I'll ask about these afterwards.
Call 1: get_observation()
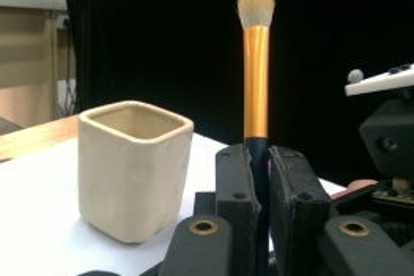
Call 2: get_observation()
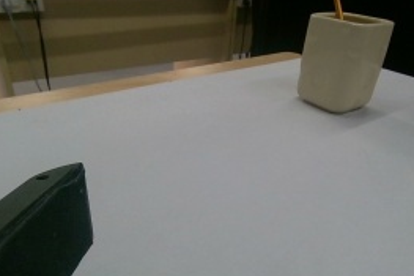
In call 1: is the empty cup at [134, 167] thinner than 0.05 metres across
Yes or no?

no

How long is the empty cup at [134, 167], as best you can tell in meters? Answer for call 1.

Tip to tip, the empty cup at [134, 167] measures about 0.138 metres.

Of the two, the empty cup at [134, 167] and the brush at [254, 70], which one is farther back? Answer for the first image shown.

Measured from the camera, the farther of the empty cup at [134, 167] and the brush at [254, 70] is the empty cup.

